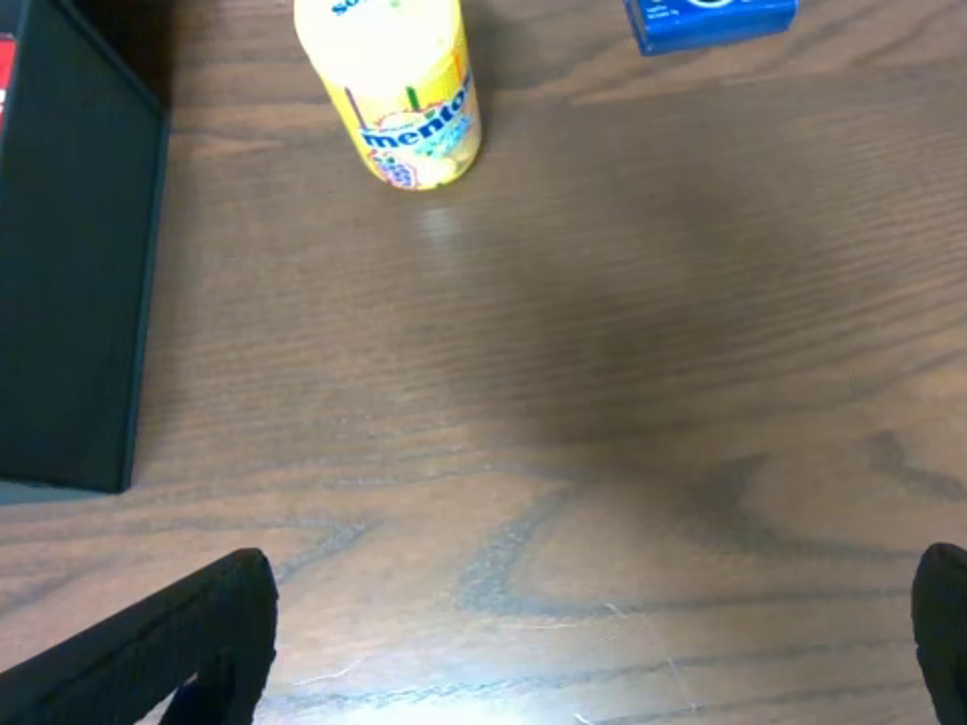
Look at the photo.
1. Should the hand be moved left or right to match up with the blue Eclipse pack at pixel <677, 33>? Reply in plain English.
To center on the blue Eclipse pack at pixel <677, 33>, the arm must translate right.
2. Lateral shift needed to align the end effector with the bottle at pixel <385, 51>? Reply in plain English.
For the fingers to line up with the bottle at pixel <385, 51>, the hand should shift 0.068 metres to the left.
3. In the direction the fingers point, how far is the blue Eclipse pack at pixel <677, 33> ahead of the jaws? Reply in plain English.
The fingertips would draw level with the blue Eclipse pack at pixel <677, 33> after a forward move of 0.275 metres.
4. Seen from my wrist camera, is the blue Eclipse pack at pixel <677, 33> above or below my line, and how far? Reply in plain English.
In the tool frame, the blue Eclipse pack at pixel <677, 33>'s up/down displacement from the approach line is 0.084 metres up.
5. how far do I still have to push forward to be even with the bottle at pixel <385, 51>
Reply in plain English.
Projected onto the approach axis, the distance from the fingertips to the bottle at pixel <385, 51> comes to 0.169 metres.
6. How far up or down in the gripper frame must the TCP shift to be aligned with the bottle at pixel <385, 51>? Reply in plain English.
The up/down offset of the bottle at pixel <385, 51> from the tool axis, in the gripper's frame, is 0.075 metres up.
